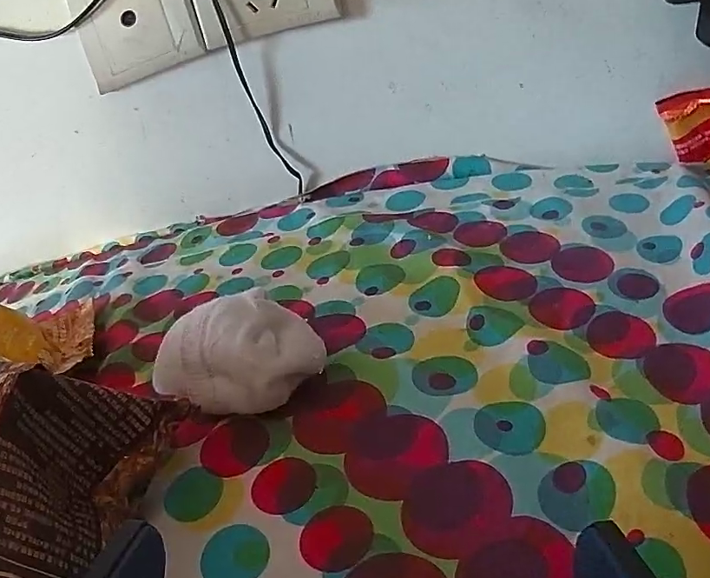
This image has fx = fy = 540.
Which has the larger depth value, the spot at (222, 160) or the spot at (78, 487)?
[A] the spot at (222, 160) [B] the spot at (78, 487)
[A] the spot at (222, 160)
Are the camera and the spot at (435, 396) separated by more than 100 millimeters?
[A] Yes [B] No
[A] Yes
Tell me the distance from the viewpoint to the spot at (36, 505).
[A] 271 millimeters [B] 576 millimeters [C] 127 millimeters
[C] 127 millimeters
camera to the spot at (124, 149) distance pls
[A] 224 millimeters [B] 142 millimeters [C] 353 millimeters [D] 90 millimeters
[C] 353 millimeters
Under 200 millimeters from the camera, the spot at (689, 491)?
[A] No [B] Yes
[B] Yes
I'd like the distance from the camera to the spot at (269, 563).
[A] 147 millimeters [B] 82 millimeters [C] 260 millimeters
[A] 147 millimeters
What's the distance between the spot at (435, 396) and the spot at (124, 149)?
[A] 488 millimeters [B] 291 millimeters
[B] 291 millimeters
